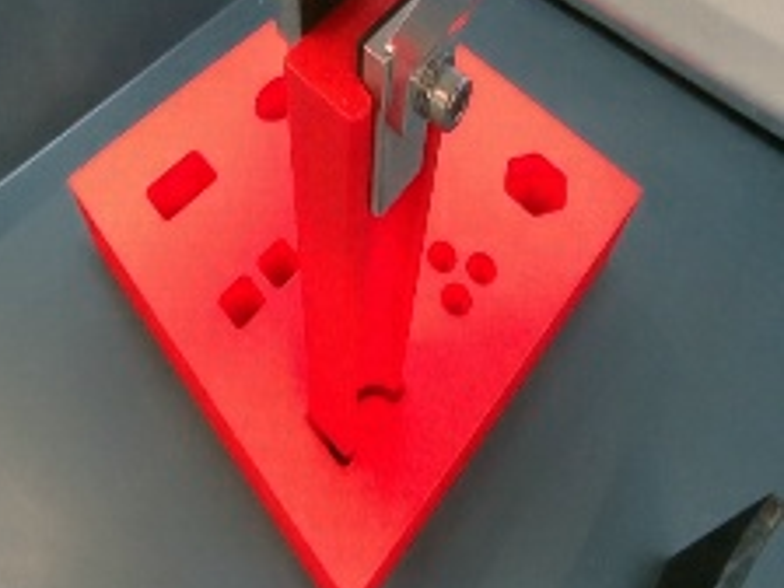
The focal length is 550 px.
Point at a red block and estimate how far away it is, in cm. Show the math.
Pixel: (190, 208)
Opposite edges: (161, 107), (499, 411)
Size in the image = √((499 − 161)² + (411 − 107)²) = 455 px
Physical size ≈ 22.8 cm
Depth = focal length × physical size ÷ size in the image = 550 × 22.8 ÷ 455 = 27.6 cm
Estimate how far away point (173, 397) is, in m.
0.30
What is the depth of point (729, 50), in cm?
6.3
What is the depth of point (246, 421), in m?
0.24
